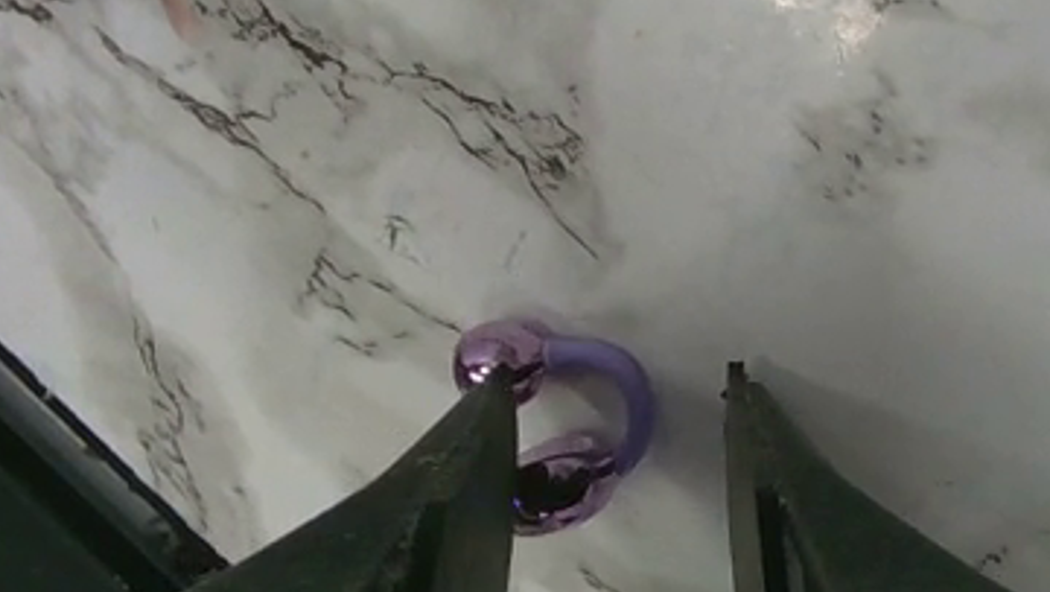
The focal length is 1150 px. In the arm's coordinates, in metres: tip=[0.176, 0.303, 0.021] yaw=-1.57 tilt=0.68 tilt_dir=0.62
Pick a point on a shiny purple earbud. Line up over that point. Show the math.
Shiny purple earbud: at (564, 476)
Going straight down, the gripper lands at: (647, 383)
Offset right in the picture ≈ -0.009 m
Offset up in the picture ≈ -0.012 m
Picture right, in the arm's axes = (cos(yaw), sin(yaw)) = (cos(-1.57), sin(-1.57)) = (0.001, -1.000)
Picture up, in the arm's axes = (-sin(yaw), cos(yaw)) = (1.000, 0.001)
Move = offset right × picture right + offset up × picture up = -0.009 × (0.001, -1.000) + (-0.012) × (1.000, 0.001) = (-0.012, 0.009) m
New position = tip + move = (0.176, 0.303) + (-0.012, 0.009) = (0.164, 0.312) m
Distance to move = √((-0.012)² + 0.009²) = 0.015 m
Already lined up (within 0.02 m)? 0.015 < 0.02, so yes
